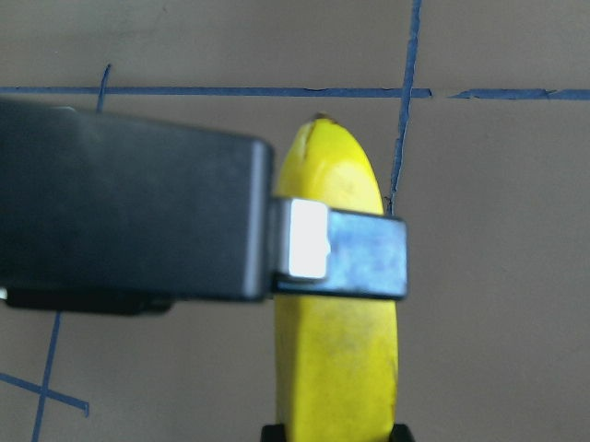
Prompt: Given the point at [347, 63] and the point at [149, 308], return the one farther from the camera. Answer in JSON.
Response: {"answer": "point at [347, 63]"}

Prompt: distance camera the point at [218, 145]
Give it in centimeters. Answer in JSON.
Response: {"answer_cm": 8.1}

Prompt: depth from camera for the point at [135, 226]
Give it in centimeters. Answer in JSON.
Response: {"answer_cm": 7.4}

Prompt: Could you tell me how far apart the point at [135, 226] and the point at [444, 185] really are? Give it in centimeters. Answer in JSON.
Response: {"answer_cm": 37.8}

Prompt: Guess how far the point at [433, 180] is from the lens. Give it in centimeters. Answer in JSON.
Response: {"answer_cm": 41.4}

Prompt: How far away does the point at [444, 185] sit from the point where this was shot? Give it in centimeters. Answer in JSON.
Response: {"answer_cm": 41.0}

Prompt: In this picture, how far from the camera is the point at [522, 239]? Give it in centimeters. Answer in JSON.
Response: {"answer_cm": 38.2}

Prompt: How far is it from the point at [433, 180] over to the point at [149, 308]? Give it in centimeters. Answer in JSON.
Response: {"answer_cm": 36.5}

